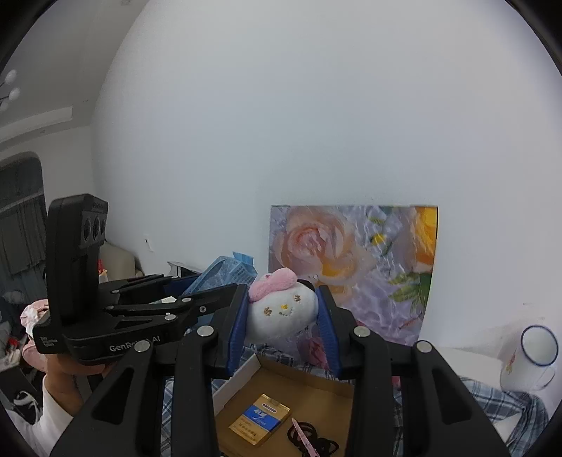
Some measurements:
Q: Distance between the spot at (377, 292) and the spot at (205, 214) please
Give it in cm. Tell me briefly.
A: A string stretched from the spot at (377, 292) to the spot at (205, 214) would measure 49.5 cm.
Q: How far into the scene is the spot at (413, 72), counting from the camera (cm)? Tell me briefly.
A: The spot at (413, 72) appears at a camera distance of 22.3 cm.
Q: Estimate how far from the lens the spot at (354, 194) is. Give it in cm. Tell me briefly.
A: The spot at (354, 194) sits 34.6 cm from the camera.
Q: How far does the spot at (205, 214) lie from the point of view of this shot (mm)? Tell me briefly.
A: From the lens, the spot at (205, 214) is about 595 mm away.
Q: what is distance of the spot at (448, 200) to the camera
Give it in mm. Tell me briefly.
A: The camera sees the spot at (448, 200) at a depth of 258 mm.
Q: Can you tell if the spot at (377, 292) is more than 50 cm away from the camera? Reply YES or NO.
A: NO
